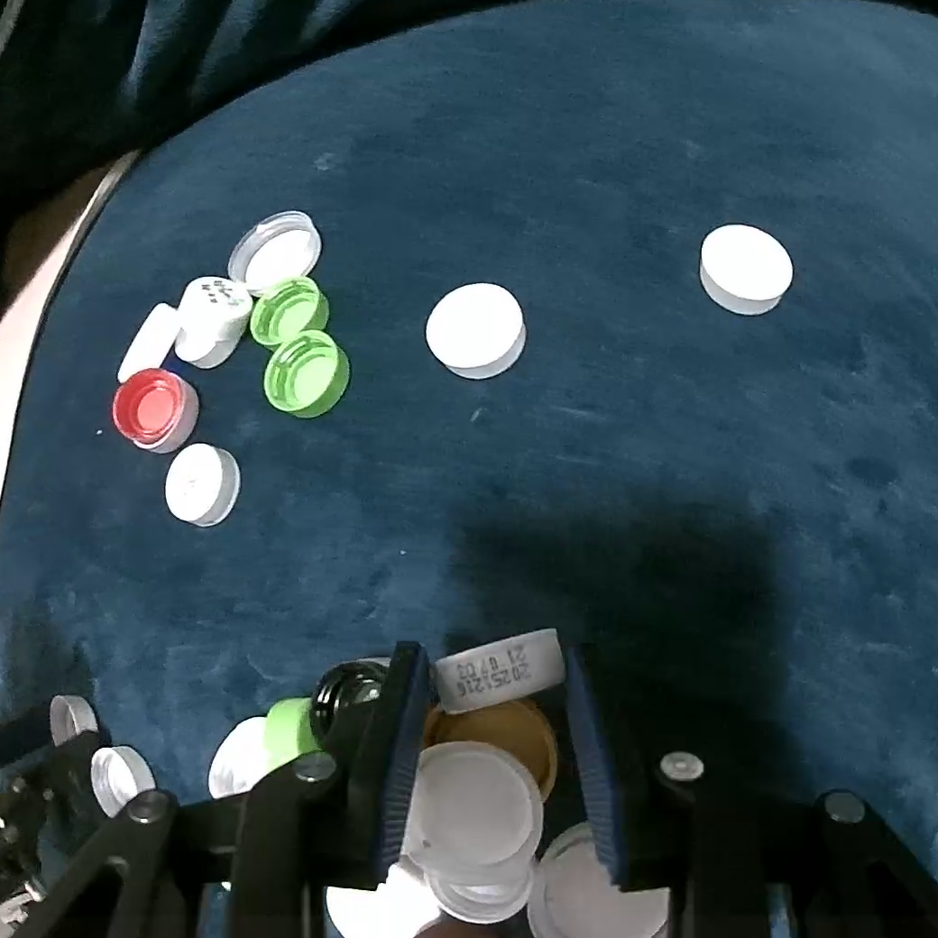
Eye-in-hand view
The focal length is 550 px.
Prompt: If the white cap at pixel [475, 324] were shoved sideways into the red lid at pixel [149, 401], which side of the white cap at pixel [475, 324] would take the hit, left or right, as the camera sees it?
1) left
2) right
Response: 1)

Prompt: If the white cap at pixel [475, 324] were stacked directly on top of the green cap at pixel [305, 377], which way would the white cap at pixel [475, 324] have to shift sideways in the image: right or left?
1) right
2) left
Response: 2)

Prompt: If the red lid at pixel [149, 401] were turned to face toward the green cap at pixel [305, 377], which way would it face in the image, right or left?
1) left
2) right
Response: 2)

